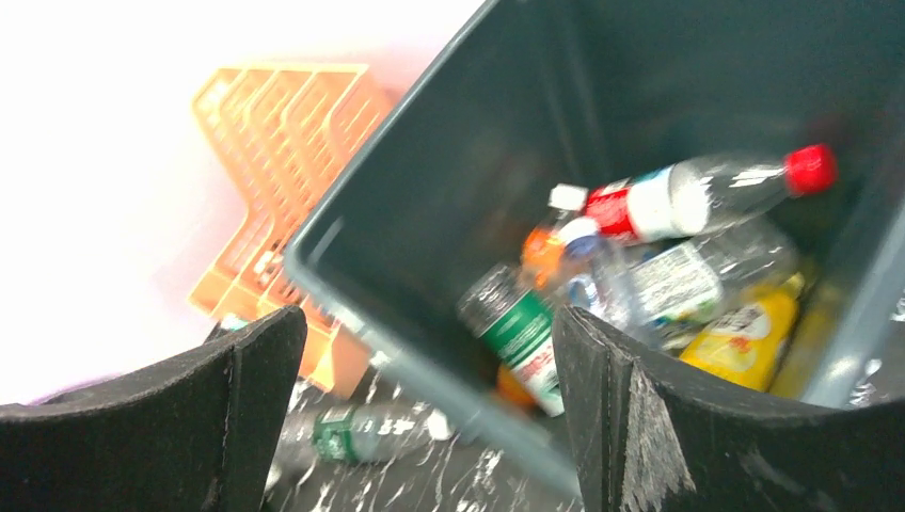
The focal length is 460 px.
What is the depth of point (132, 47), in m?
0.663
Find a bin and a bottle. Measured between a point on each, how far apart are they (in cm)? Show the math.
Bin: pixel (580, 91), depth ≈ 42.0 cm
Bottle: pixel (708, 192), depth ≈ 37.7 cm
Offset in the image plane ≈ 13.6 cm
Depth offset = 42.0 - 37.7 = 4.3 cm
Straight-line distance = √(offset in the image plane² + depth offset²) = √(13.6² + 4.3²) = 14.3 cm
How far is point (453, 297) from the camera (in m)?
0.406
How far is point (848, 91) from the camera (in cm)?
29.0
